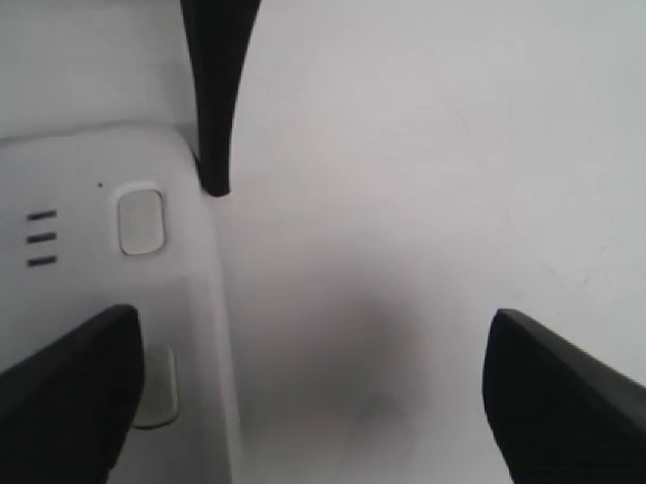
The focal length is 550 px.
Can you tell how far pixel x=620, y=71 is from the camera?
19.6 centimeters
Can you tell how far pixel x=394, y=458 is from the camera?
15.2 centimeters
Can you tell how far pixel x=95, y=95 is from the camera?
18.7 centimeters
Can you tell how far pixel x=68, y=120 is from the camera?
18.4 centimeters
